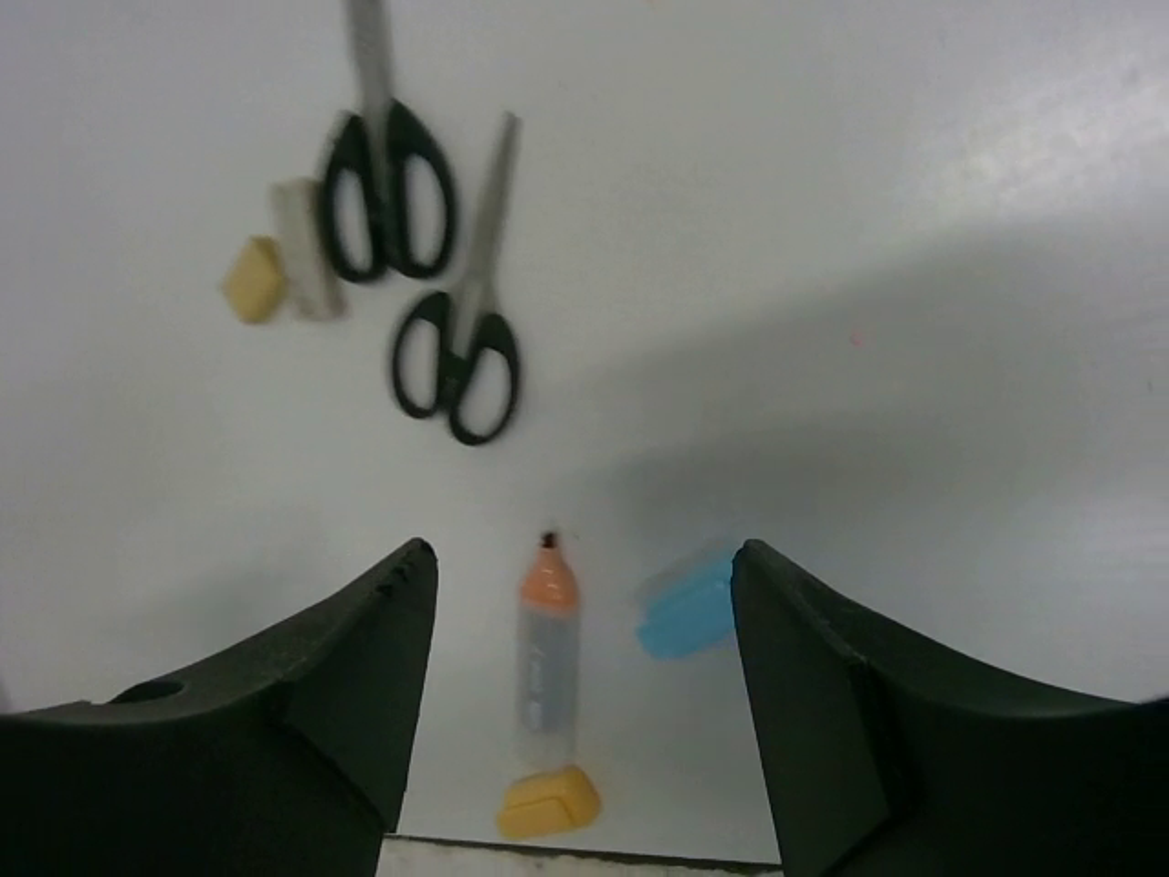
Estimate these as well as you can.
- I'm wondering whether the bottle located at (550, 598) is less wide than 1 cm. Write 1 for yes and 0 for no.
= 0
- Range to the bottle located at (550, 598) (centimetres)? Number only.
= 26.6
